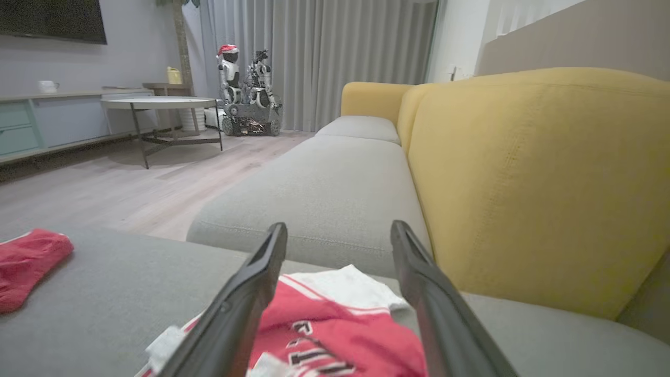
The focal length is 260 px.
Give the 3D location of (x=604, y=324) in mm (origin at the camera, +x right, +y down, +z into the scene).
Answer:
(375, 160, 339)

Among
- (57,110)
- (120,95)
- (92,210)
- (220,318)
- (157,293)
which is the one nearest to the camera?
(220,318)

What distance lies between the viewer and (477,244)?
433 millimetres

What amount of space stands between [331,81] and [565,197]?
3485 millimetres

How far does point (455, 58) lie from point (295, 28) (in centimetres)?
224.2

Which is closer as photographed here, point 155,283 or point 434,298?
point 434,298

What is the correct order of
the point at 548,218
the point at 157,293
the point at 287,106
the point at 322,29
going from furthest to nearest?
1. the point at 287,106
2. the point at 322,29
3. the point at 548,218
4. the point at 157,293

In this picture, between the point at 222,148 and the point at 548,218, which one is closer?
the point at 548,218

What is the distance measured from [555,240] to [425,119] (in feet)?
2.52

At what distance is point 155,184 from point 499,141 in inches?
72.74

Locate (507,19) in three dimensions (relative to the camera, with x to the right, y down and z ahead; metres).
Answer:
(0.890, -0.983, 1.281)

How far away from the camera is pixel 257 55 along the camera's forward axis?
10.098 ft

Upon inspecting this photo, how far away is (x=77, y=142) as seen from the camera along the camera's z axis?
185.3cm

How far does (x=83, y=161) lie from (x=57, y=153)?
39.0 cm

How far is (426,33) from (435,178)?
3165 mm

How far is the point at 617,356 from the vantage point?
0.28 meters

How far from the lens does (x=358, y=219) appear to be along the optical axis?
0.57 metres

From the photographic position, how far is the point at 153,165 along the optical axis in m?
1.93

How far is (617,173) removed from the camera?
0.33 meters

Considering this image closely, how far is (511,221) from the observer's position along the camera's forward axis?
1.278 feet

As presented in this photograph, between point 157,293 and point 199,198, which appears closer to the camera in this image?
point 157,293

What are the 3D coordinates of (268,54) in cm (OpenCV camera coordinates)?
(-88.5, -205.2, 337.1)

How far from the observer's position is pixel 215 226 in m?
0.57
